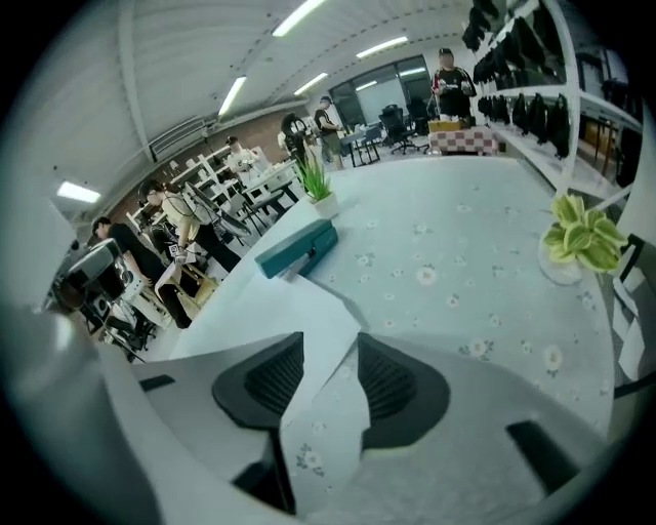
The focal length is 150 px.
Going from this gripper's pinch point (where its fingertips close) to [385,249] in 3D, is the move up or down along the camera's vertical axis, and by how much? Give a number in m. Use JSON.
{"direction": "up", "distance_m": 0.064}

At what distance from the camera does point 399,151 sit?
313.0 cm

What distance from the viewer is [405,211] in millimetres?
242

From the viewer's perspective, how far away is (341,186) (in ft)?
1.42

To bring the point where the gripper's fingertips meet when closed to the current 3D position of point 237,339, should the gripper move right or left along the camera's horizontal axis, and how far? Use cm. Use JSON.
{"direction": "left", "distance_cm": 12.9}

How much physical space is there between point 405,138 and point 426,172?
381.8cm

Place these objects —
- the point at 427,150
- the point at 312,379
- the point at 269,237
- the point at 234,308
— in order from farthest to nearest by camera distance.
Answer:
the point at 427,150 > the point at 269,237 > the point at 234,308 > the point at 312,379

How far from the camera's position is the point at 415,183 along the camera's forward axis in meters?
0.29

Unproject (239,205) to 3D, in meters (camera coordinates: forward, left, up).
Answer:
(2.372, 1.556, 0.895)

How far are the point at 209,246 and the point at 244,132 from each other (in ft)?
12.74

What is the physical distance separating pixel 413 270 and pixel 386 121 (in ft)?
13.88

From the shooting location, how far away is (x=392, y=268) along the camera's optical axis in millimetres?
179

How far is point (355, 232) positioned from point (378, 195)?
4.91 inches

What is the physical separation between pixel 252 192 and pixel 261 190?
0.43 metres

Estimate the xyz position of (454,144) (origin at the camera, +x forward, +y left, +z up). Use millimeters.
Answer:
(1023, -1177, 1072)

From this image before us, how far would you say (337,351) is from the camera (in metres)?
0.14

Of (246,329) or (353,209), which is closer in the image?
(246,329)

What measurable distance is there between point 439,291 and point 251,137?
5117mm

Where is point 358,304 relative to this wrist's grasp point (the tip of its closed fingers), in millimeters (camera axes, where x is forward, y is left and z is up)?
(59, -38, 2)

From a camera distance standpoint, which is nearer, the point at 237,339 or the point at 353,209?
the point at 237,339

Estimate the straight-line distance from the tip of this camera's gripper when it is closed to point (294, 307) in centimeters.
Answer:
9.9

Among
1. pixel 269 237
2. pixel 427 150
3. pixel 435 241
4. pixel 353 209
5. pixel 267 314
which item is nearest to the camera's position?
pixel 435 241

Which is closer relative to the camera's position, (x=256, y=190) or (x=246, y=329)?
(x=246, y=329)

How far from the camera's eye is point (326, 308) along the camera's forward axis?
177mm

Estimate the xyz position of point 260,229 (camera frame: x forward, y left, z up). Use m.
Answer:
(2.720, 1.284, 0.529)

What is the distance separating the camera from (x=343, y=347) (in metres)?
0.14

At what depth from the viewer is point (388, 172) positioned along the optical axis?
1.255 ft
